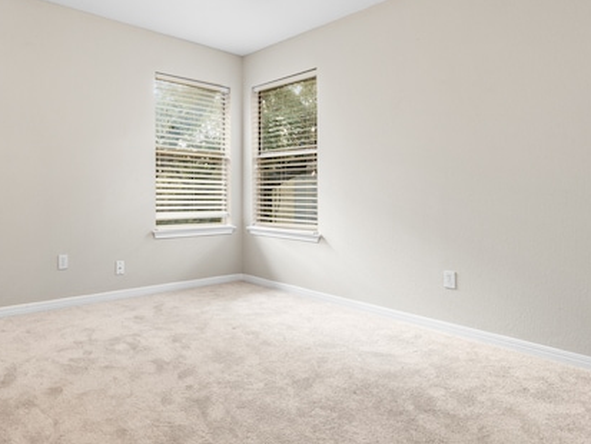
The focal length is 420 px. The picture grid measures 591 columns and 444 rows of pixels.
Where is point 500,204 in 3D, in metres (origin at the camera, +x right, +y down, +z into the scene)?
(1.32, -0.13, 3.00)

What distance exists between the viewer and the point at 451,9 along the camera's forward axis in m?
3.14

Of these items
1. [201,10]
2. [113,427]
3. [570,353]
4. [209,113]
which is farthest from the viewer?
[209,113]

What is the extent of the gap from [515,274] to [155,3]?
11.0 feet

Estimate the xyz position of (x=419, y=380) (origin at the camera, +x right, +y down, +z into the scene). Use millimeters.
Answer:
(636, 832, 2396)

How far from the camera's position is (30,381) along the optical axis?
6.66 ft

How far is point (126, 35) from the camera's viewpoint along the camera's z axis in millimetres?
3661

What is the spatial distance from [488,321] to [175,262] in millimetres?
2732

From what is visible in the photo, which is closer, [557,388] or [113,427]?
[113,427]

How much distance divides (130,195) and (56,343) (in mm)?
1593

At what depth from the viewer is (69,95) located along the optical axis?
10.8 ft

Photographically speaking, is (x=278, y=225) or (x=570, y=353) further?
(x=278, y=225)

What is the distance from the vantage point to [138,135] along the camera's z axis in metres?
3.80

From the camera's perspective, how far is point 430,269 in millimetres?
3353

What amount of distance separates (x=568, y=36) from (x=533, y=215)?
108 cm

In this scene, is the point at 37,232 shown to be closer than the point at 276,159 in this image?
Yes

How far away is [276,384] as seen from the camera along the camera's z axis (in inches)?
87.1

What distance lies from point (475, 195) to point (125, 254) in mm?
2937

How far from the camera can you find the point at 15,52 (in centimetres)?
297

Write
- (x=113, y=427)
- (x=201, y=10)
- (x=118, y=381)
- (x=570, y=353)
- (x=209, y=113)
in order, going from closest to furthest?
(x=113, y=427) < (x=118, y=381) < (x=570, y=353) < (x=201, y=10) < (x=209, y=113)

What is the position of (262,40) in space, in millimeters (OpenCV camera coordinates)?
(-357, -1885, 4245)

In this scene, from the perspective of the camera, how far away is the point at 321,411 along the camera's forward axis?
6.45 feet

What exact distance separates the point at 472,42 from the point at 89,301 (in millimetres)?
3629
